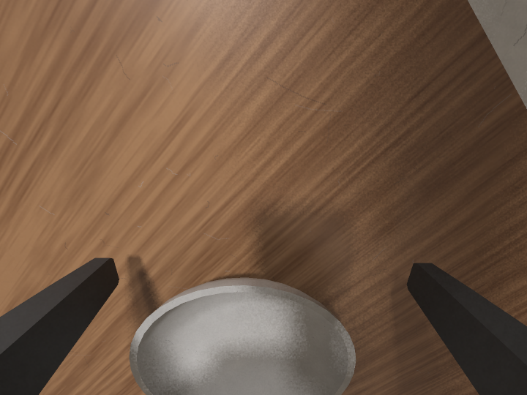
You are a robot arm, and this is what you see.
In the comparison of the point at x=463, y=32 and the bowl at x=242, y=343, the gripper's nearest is the bowl.
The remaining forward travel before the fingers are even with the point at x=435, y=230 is 16mm.
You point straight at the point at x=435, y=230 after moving 72mm to the right and 9mm up.
